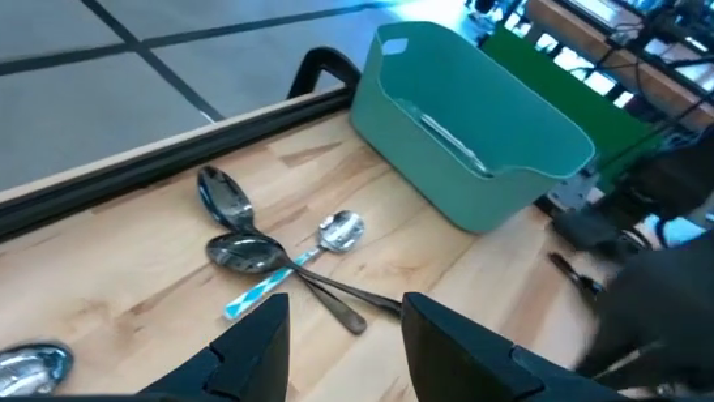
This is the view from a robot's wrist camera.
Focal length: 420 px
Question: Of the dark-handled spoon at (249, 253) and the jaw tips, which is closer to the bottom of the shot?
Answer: the jaw tips

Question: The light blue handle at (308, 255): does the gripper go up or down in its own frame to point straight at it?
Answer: down

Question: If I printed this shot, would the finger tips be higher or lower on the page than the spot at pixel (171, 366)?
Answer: higher

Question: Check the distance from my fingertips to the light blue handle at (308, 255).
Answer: 28 cm

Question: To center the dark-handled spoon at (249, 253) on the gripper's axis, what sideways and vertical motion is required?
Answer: 6 cm left / 8 cm down

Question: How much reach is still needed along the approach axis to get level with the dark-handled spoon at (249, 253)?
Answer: 24 cm

